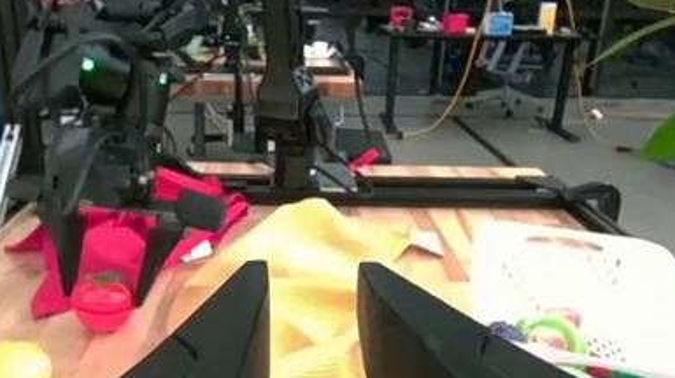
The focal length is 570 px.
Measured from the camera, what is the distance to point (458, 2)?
4419 millimetres

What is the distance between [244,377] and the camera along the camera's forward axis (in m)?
0.066

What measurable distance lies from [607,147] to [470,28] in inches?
56.17

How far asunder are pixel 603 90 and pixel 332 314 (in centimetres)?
532.5

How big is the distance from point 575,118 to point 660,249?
4.990 meters

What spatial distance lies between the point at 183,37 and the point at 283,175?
33.1 centimetres

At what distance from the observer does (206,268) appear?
556mm

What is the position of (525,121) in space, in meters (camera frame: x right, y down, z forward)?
(1.558, -0.570, 5.024)

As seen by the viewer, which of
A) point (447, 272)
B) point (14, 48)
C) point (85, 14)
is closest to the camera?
point (85, 14)

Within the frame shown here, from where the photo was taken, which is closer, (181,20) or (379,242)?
(181,20)

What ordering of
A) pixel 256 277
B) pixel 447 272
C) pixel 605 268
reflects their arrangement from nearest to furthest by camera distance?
1. pixel 256 277
2. pixel 605 268
3. pixel 447 272

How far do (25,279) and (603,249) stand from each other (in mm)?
541

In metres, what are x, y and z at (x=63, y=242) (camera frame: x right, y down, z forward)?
(-0.222, 0.043, 0.441)

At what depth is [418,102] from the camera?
473.2 centimetres

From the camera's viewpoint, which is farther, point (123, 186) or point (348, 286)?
point (348, 286)

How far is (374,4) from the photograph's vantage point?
4.360 meters

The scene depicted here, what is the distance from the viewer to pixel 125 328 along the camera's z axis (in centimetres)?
48.2

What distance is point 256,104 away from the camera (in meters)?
0.717

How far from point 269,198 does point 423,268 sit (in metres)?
0.243

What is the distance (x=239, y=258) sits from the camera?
1.892 ft

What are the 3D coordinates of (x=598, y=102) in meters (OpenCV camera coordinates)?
(2.214, -0.745, 5.169)

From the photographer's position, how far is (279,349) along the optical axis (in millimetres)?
407

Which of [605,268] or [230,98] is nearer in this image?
[605,268]
